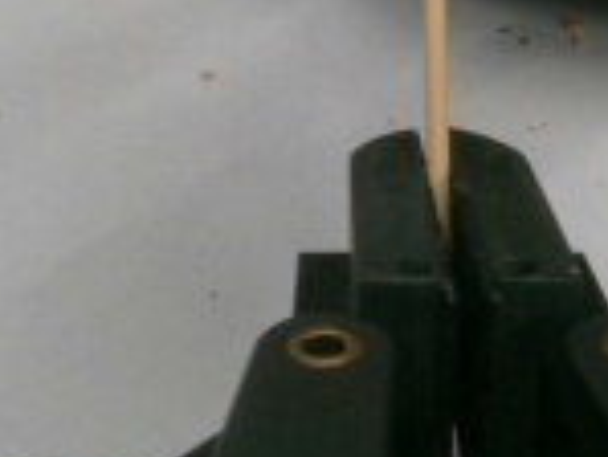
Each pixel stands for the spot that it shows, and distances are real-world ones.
> Calculate the distance from the spot at pixel (291, 128) to the spot at pixel (197, 389).
49 mm
> Estimate how far from the lens the spot at pixel (336, 340) is.
74 mm
> How much more remote from the camera is the spot at pixel (197, 389) than the spot at pixel (320, 287)?
46 mm
> depth from camera for the spot at pixel (544, 430)
72 mm
> Find the depth of the spot at pixel (348, 320).
76 mm
> What is the distance between the camera and the spot at pixel (291, 128)?
156 mm
> Using depth, how far is the spot at pixel (336, 340) from the spot at pixel (42, 393)?
73 mm
> What is the distance between the camera and the spot at pixel (42, 393)?
132 mm
